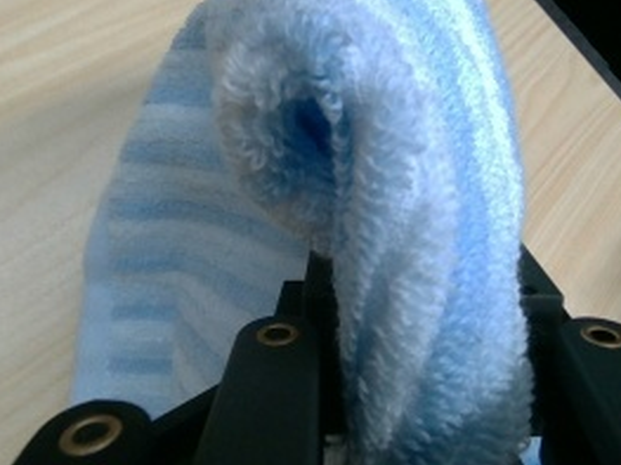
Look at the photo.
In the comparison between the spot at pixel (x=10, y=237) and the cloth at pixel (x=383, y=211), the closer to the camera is the cloth at pixel (x=383, y=211).
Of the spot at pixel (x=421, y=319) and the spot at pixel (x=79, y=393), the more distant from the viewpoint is the spot at pixel (x=79, y=393).
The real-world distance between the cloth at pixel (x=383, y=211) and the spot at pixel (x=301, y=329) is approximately 23 mm.
